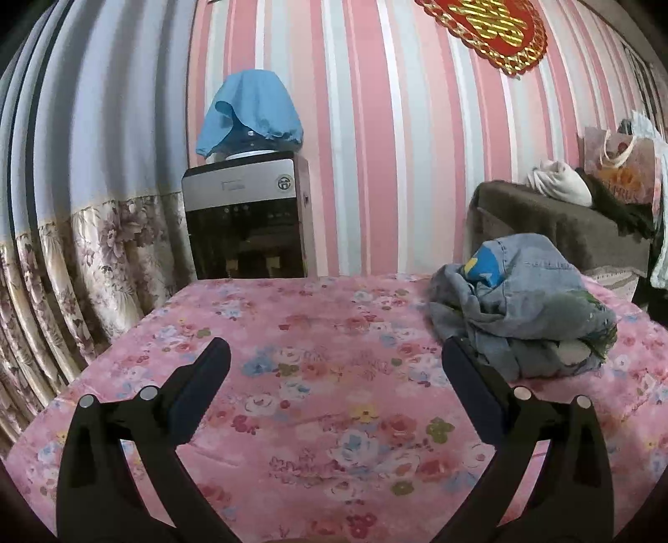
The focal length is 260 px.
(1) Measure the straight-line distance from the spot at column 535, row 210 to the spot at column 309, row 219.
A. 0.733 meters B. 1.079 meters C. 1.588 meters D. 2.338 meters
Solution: A. 0.733 meters
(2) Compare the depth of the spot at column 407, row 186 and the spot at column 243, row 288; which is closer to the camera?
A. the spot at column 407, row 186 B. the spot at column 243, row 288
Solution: B. the spot at column 243, row 288
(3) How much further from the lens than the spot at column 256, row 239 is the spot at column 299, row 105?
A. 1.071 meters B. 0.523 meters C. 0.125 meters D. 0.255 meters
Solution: C. 0.125 meters
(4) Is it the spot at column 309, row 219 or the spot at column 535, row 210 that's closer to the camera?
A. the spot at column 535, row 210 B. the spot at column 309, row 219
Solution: A. the spot at column 535, row 210
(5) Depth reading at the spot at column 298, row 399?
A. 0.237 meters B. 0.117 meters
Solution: A. 0.237 meters
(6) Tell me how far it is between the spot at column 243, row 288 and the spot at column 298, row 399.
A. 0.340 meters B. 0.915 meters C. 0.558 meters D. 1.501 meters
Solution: A. 0.340 meters
